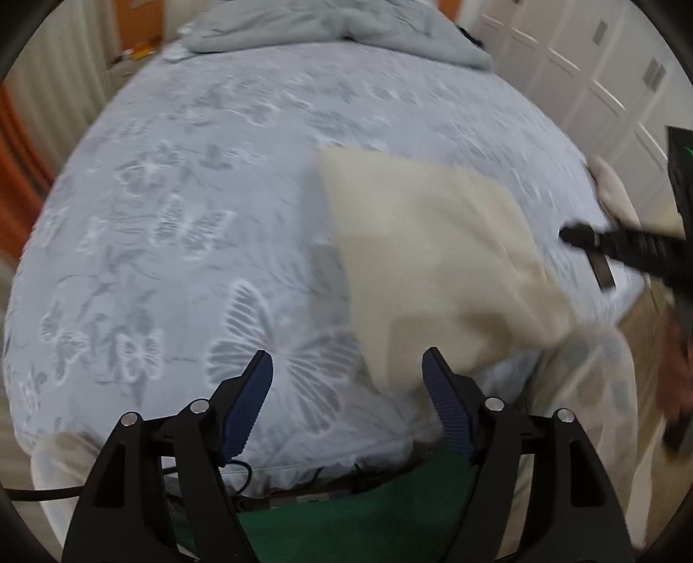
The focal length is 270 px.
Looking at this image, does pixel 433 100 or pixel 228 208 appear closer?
pixel 228 208

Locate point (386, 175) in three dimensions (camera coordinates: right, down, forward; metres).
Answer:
(0.045, -0.120, 0.281)

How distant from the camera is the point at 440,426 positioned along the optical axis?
0.237m

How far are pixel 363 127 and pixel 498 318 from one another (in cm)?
38.7

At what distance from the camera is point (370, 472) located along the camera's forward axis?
0.265 metres

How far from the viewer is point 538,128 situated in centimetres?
62.7

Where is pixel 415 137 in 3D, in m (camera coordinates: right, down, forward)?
(0.127, -0.262, 0.422)

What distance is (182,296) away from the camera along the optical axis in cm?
24.7

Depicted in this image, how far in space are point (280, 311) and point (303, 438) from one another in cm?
12.4

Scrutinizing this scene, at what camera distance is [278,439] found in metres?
0.206

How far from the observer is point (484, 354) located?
0.637 ft

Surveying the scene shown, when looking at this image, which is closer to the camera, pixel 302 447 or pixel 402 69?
pixel 302 447

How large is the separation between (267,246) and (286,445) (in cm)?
20.7

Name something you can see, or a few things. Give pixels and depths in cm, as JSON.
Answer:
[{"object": "cream garment", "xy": [433, 269], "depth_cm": 22.0}, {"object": "butterfly-print bedspread", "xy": [182, 225], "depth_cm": 28.3}]

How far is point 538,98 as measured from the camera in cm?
117.2

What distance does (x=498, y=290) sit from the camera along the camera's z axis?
0.211 meters

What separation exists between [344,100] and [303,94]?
90 millimetres

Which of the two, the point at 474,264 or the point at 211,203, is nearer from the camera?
the point at 474,264
